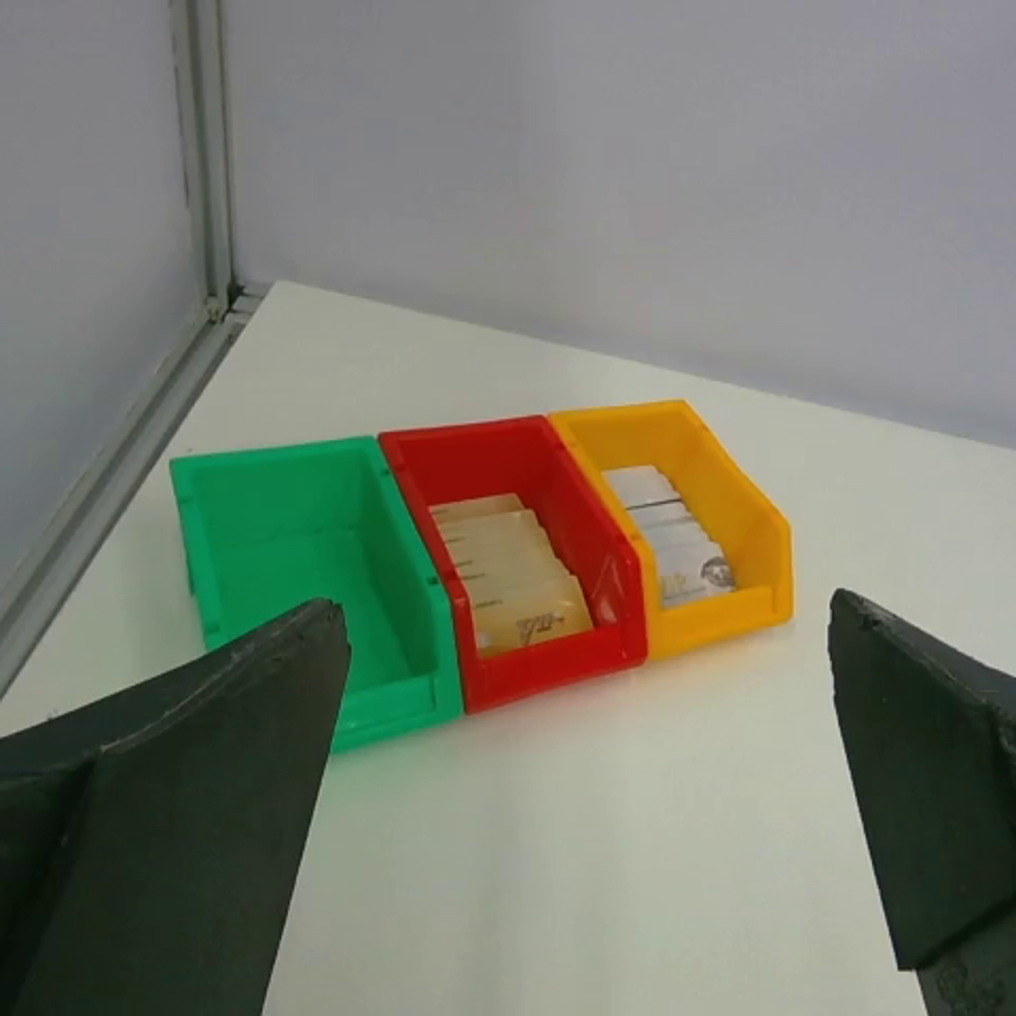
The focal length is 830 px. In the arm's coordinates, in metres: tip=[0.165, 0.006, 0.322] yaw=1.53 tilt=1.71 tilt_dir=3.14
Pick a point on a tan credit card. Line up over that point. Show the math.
Tan credit card: pixel (504, 502)
Going straight down, the gripper lands: below the picture
Error right in the picture ≈ 0.004 m
Error up in the picture ≈ 0.343 m
Picture right, in the arm's axes = (cos(yaw), sin(yaw)) = (cos(1.53), sin(1.53)) = (0.041, 0.999)
Picture up, in the arm's axes = (-sin(yaw), cos(yaw)) = (-0.999, 0.041)
Move = error right × picture right + error up × picture up = 0.004 × (0.041, 0.999) + 0.343 × (-0.999, 0.041) = (-0.342, 0.018) m
New position = tip + move = (0.165, 0.006) + (-0.342, 0.018) = (-0.177, 0.024) m
Distance to move = √((-0.342)² + 0.018²) = 0.342 m
Lined up before moving (within 0.02 m)? 0.342 ≥ 0.02, so no
